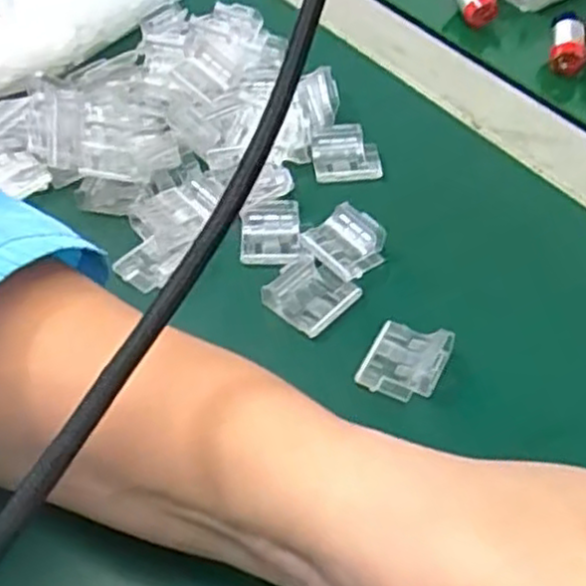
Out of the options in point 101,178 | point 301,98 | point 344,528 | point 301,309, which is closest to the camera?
point 344,528

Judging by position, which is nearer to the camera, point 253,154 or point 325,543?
point 325,543

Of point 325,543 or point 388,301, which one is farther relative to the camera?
point 388,301

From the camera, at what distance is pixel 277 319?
278mm

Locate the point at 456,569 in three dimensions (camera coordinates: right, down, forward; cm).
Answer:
(3.0, 5.1, 13.9)

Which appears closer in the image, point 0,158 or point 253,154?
point 253,154

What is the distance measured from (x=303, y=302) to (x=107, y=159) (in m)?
0.10

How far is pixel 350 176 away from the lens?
0.33 meters

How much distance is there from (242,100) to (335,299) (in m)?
0.11

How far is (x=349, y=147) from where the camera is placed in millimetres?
331

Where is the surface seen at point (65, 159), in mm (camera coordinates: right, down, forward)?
(-94, -55, 313)

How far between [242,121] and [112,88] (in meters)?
0.06

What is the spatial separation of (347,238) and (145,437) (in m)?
0.14

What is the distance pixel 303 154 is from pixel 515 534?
220 mm

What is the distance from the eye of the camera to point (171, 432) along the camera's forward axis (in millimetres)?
179

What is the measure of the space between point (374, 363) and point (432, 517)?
116mm

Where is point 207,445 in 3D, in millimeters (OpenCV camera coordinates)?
(-20, 35, 175)

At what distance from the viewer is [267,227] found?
0.30 metres

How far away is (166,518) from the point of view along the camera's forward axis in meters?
0.19

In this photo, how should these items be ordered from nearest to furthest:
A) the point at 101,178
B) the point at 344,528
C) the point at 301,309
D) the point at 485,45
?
1. the point at 344,528
2. the point at 301,309
3. the point at 101,178
4. the point at 485,45

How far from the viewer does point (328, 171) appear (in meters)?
0.33

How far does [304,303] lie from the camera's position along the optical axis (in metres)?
0.28

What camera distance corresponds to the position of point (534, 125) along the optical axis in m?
0.35
